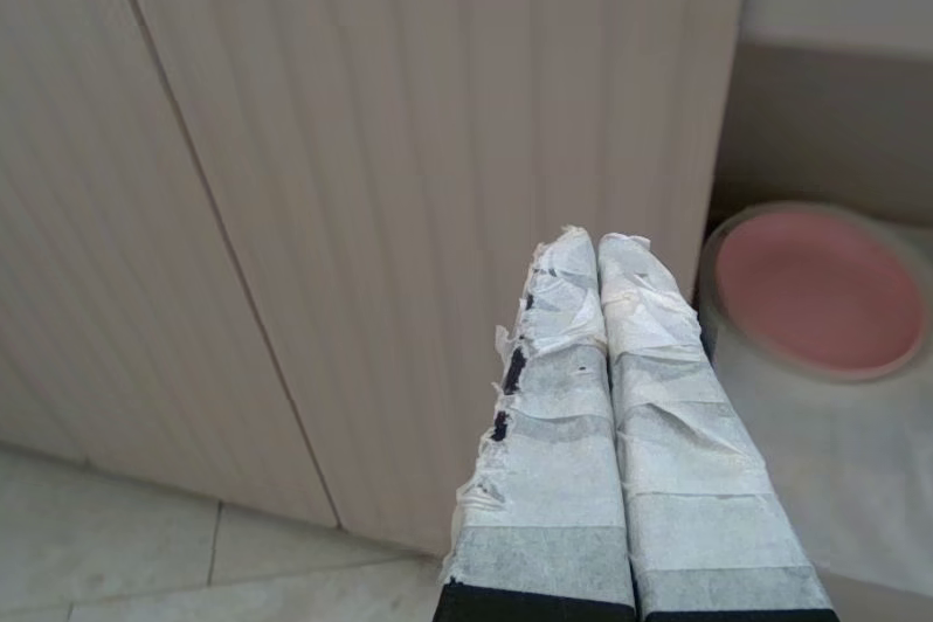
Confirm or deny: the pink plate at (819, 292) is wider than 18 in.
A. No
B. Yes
A
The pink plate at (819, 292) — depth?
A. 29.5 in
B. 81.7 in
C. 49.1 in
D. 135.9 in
A
